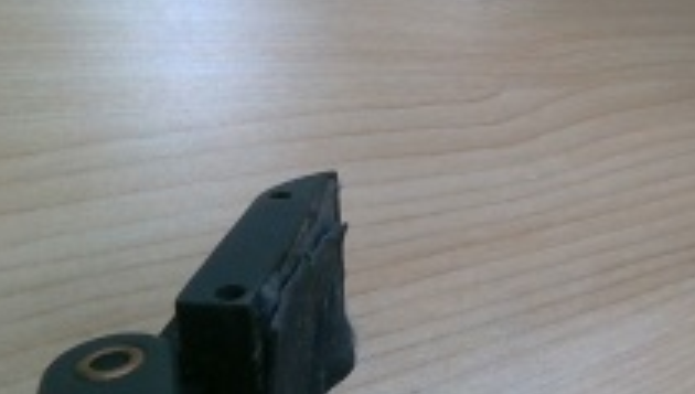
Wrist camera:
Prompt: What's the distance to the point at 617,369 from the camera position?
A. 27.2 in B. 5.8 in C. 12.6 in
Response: B

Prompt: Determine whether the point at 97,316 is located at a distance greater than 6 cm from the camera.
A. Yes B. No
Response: A

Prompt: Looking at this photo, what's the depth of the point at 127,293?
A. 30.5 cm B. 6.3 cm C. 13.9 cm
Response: C

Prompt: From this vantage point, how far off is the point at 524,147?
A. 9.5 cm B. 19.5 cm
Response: B

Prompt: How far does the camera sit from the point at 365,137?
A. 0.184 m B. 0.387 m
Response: A

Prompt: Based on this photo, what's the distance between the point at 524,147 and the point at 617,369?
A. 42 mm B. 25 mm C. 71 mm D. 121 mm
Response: C

